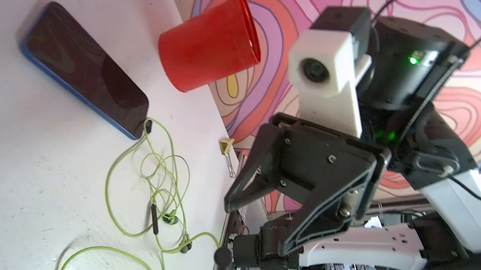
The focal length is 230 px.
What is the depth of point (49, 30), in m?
0.22
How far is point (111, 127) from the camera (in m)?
0.28
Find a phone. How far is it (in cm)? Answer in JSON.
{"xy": [84, 70], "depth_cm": 24.9}
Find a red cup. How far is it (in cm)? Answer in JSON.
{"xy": [210, 53], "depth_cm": 37.3}
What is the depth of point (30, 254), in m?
0.18
